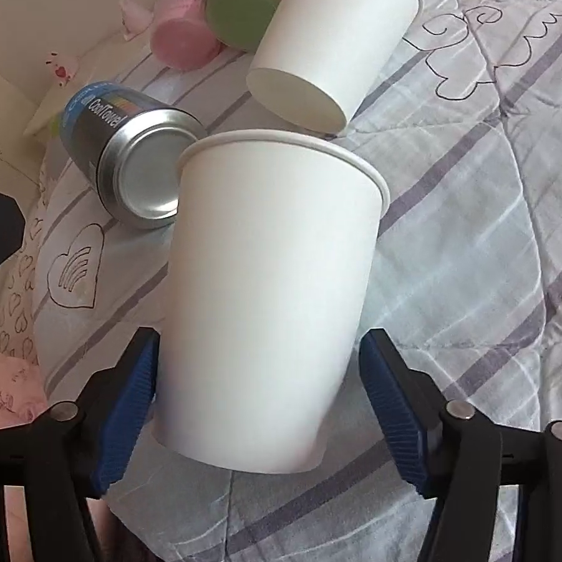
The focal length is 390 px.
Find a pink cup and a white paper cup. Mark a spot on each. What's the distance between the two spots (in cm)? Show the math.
Pink cup: pixel (184, 43), depth ≈ 26.2 cm
White paper cup: pixel (274, 235), depth ≈ 9.5 cm
Offset in the image plane ≈ 15.9 cm
Depth offset = 26.2 − 9.5 = 16.7 cm
Distance = √(offset in the image plane² + depth offset²) = √(15.9² + 16.7²) = 23.1 cm
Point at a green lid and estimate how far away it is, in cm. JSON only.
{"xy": [240, 7], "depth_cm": 21.9}
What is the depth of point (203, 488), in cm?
12.6
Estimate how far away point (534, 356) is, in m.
0.093
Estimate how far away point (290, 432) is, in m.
0.090
